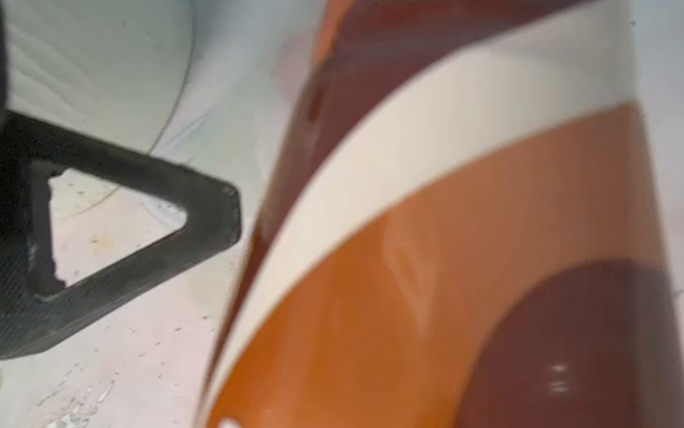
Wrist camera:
measured depth of the spot at pixel (124, 161) (centimetres)	15.9
depth at the spot at pixel (42, 46) (centimetres)	36.8
camera range to the spot at pixel (88, 75) (centimetres)	39.4
the spot at pixel (112, 31) distance from viewpoint (centimetres)	40.0
closest to lens, the spot at pixel (680, 72) or the spot at pixel (84, 170)	spot at pixel (84, 170)
the spot at pixel (46, 246) camera distance (centimetres)	16.5
